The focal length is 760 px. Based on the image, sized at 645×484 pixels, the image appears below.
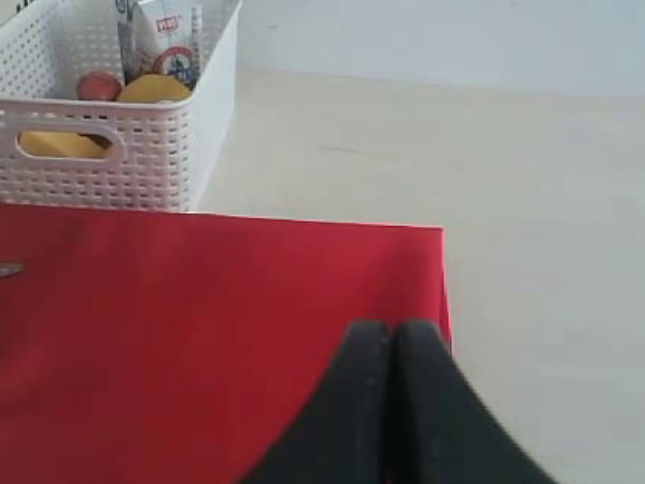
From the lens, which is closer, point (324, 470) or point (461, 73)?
point (324, 470)

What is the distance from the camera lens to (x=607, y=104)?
65.2cm

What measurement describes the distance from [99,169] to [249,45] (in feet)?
0.89

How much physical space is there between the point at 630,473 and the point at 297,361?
0.524 ft

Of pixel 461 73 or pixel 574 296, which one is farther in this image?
pixel 461 73

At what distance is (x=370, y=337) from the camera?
109 millimetres

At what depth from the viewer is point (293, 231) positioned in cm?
46.3

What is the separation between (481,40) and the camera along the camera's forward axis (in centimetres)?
65.3

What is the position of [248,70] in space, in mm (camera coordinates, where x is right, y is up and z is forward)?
(-69, 158, 699)

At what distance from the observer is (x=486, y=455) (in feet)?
0.26

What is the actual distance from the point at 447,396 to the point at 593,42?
621 millimetres

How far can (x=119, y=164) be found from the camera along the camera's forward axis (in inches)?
18.17

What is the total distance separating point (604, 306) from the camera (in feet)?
1.41

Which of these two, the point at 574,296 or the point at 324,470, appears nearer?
the point at 324,470

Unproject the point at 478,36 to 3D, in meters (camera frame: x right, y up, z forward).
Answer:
(0.138, 0.181, 0.652)

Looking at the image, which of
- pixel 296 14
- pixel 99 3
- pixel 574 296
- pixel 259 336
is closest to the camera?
pixel 259 336

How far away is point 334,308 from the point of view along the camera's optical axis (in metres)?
0.41

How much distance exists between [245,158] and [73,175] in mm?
135

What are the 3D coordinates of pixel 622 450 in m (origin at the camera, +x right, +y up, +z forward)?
(0.137, -0.095, 0.351)

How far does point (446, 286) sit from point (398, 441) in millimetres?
350

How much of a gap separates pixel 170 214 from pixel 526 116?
1.047ft

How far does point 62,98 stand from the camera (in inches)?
23.83

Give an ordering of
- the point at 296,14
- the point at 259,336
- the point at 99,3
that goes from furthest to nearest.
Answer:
the point at 296,14 → the point at 99,3 → the point at 259,336
